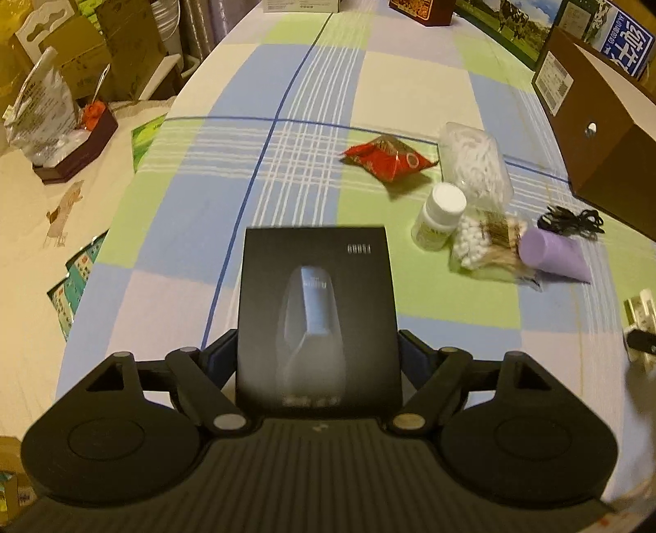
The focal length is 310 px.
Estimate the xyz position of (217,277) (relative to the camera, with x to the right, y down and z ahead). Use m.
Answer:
(-0.071, 0.012, 0.204)

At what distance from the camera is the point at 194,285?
0.658 ft

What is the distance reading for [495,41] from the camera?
0.400 m

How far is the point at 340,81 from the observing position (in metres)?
0.303

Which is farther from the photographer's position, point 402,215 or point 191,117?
point 191,117

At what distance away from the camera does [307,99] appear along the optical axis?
28.7 centimetres

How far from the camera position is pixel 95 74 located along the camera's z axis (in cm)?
62.6

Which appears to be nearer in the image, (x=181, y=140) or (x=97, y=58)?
(x=181, y=140)

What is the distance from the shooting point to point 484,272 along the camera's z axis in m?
0.207

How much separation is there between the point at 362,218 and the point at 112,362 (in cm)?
19.0

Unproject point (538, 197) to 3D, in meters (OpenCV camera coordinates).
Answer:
(0.216, -0.063, 0.243)

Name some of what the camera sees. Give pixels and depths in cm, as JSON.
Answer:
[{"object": "black carton", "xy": [315, 316], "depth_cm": 13.0}, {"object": "red packet", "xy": [390, 158], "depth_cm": 22.0}]

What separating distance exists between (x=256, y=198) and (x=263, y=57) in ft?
0.771

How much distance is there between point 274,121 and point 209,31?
4.601 feet

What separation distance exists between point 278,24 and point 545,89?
1.364ft

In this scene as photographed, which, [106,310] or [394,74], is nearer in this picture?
[106,310]

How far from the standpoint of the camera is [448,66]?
1.090ft

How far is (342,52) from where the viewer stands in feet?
1.097
